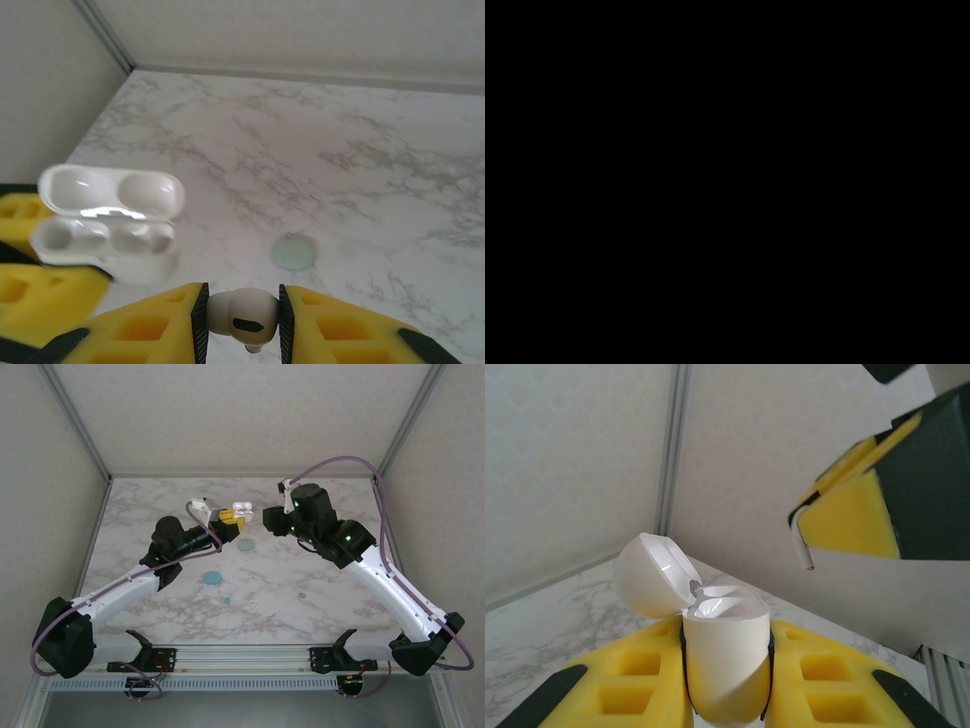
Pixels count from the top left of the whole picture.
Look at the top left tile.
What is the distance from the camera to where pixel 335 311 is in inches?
2.81

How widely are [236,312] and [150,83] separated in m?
0.757

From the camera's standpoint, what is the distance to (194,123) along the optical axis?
0.629 meters

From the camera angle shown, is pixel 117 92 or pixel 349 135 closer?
pixel 349 135

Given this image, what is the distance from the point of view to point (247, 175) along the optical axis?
1.726 ft

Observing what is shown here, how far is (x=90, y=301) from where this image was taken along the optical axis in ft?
0.406

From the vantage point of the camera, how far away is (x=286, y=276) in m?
0.421

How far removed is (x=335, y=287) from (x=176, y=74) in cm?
60.7

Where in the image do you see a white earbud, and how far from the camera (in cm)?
(242, 318), 8.3 cm

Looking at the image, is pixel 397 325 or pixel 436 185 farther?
pixel 436 185

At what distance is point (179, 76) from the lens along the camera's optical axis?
2.391ft

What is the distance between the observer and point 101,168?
127mm

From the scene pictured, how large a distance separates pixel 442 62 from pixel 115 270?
0.597 metres

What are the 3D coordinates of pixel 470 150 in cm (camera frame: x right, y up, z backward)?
(34.1, 4.7, -44.1)

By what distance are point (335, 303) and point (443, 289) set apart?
379 millimetres

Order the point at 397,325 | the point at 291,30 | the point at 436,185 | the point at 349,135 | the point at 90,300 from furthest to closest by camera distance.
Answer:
the point at 291,30, the point at 349,135, the point at 436,185, the point at 90,300, the point at 397,325

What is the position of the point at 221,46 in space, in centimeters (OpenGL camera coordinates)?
(-4.9, 30.2, -66.0)

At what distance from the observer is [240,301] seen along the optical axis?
8.5cm
